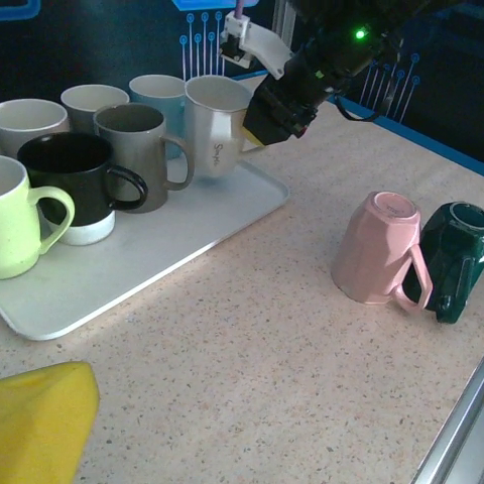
Is the tray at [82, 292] on the left or right of the gripper as seen in the photo?
1: left 2: right
-> 1: left
What is the projected distance from the fingertips to the green mug at [456, 257] along the approach direction?
1: 1.190 m 2: 0.291 m 3: 0.589 m 4: 2.405 m
-> 2: 0.291 m
left or right of the jaws: the pink mug at [375, 247]
1: right 2: left
-> 1: right
how far forward along the gripper's axis is the pink mug at [375, 247] relative to the finger tips
1: 0.558 m 2: 0.290 m 3: 0.151 m 4: 0.078 m
-> 2: 0.290 m
Estimate the straight-line distance from the gripper tips to the grey mug at [135, 151].
1: 0.409 m 2: 0.822 m
-> 1: 0.409 m
How far left or right of the fingertips is the green mug at [456, 257]?
1: 0.173 m to the right 2: 0.173 m to the left
-> 1: 0.173 m to the right
If we only count the gripper's forward direction, how far is the tray from the fingertips?
1: 0.102 m 2: 0.259 m 3: 0.163 m
-> 2: 0.259 m
